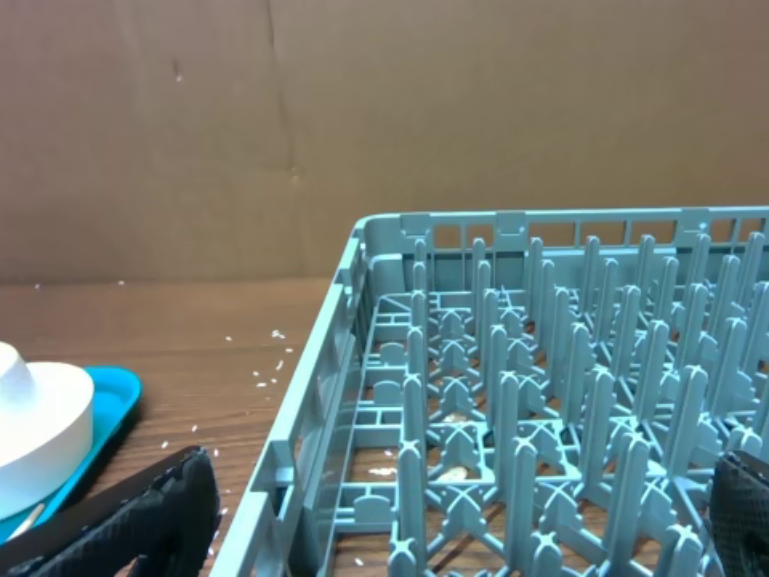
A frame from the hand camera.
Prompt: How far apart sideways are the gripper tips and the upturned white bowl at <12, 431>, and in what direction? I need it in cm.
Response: 25.7 centimeters left.

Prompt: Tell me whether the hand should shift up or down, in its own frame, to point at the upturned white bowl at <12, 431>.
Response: Down.

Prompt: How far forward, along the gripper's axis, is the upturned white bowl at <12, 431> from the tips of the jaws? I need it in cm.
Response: 15.8 centimeters.

